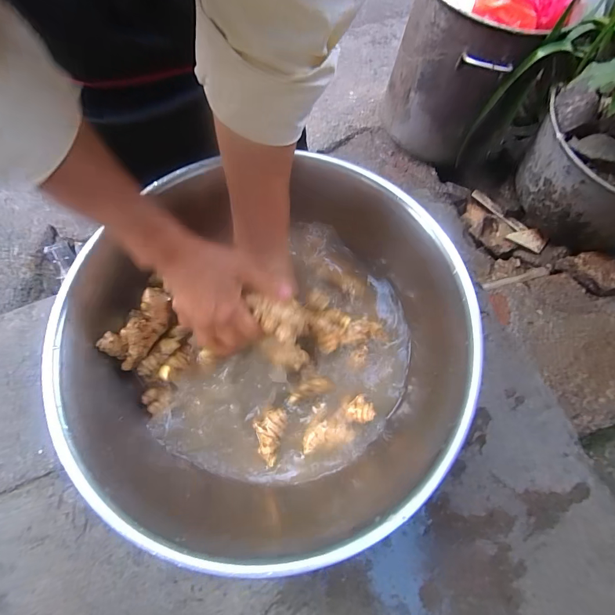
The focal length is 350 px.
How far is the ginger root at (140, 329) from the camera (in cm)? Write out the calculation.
Endpoints: (167, 292), (108, 355)
Physical size ≈ 9.4 cm
Size in the image = √((167 - 108)² + (355 - 292)²) = 86 px
Distance from the camera = focal length × physical size / size in the image = 350 × 9.4 / 86 = 38.3 cm
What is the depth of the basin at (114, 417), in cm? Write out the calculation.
Endpoints: (41, 365), (483, 365)
Physical size ≈ 47.6 cm
Size in the image = 483 - 41 = 442 px
Distance from the camera = focal length × physical size / size in the image = 350 × 47.6 / 442 = 37.7 cm
